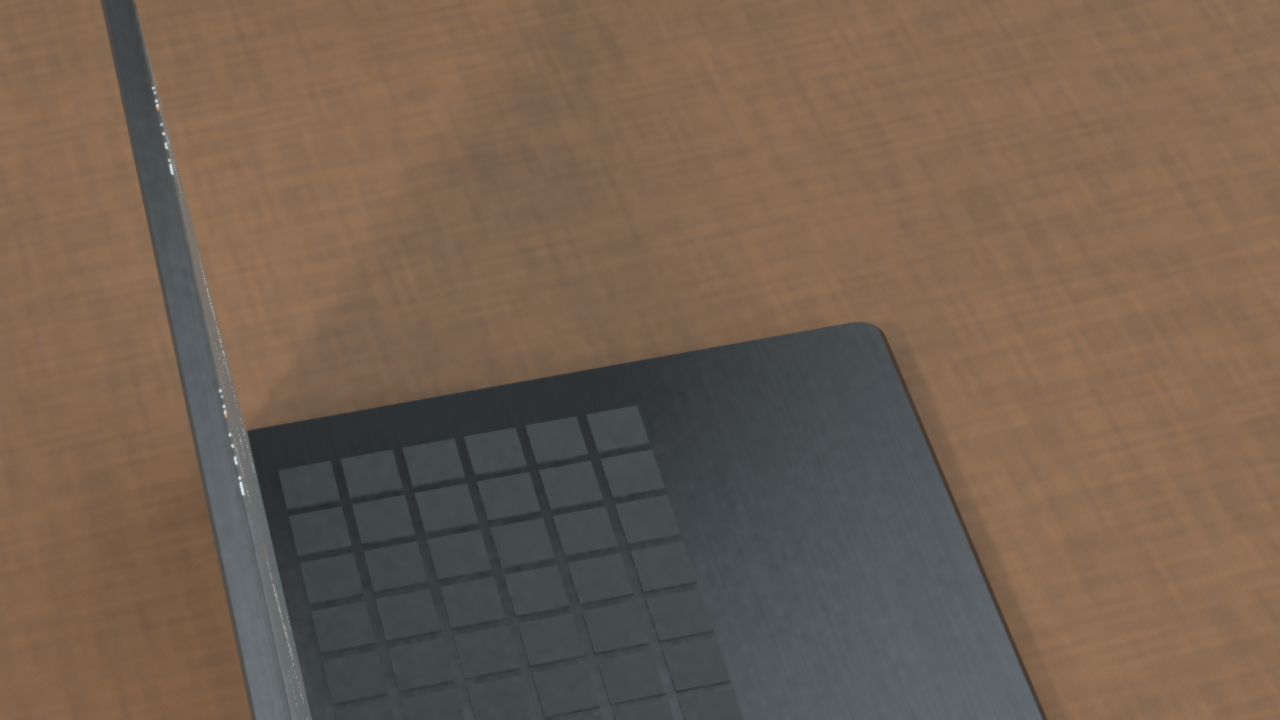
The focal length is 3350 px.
> Which is closer to where the photo was taken from, pixel (1189, 0) or pixel (1012, 669)?
Pixel (1012, 669) is closer.
> Which is closer to where the photo was taken from, pixel (715, 210) or pixel (923, 687)?
Pixel (923, 687) is closer.
> What distance separates pixel (738, 404) from the camera?
Approximately 1026 mm.
> distance from camera to pixel (398, 497)?
It's about 998 mm away.
> I'd like to know the distance between pixel (715, 210) and pixel (738, 404).
Somewhere around 101 mm.
> Say whether pixel (1037, 463) is located less than 2300 mm from the camera that shot this.
yes
